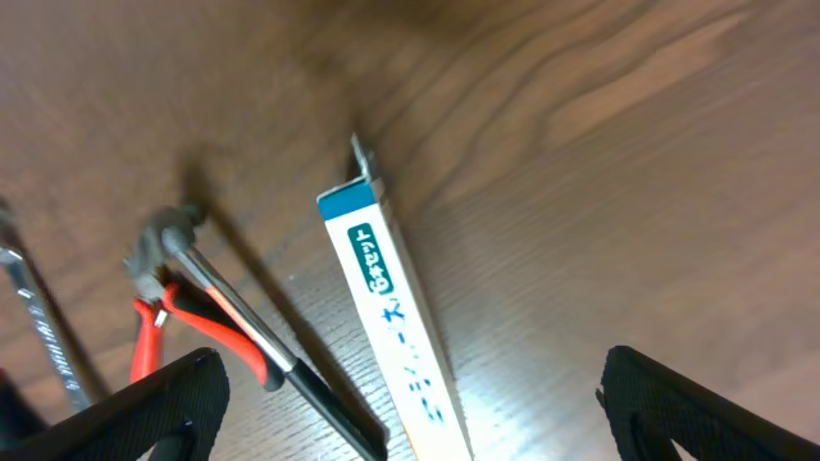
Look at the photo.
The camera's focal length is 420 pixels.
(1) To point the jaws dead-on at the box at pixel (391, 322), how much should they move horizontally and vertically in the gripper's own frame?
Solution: Move the gripper 0.6 centimetres left and 3.2 centimetres down.
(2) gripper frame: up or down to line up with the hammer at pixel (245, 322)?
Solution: It's down in the gripper's frame.
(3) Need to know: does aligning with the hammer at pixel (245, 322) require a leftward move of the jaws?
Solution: yes
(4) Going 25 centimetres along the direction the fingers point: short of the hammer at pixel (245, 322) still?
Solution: no
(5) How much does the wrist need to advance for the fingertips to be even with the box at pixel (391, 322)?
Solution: 6.4 centimetres or so.
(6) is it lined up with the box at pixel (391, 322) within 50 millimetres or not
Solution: yes
